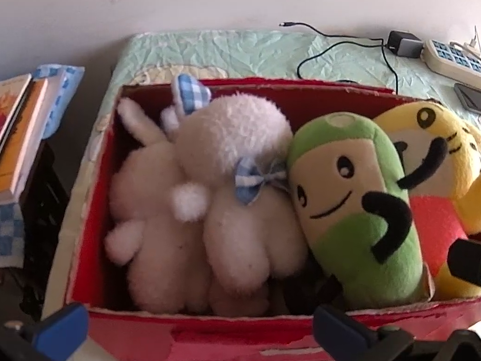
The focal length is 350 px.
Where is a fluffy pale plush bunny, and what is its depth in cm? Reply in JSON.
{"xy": [233, 142], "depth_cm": 19.3}
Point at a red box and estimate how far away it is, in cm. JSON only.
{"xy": [139, 338], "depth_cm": 19.4}
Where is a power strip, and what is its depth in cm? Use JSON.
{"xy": [447, 60], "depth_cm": 48.8}
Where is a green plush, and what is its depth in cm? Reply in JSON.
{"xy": [349, 182], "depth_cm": 17.9}
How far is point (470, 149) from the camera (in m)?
0.19
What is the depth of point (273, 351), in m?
0.21
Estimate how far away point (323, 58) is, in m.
0.52
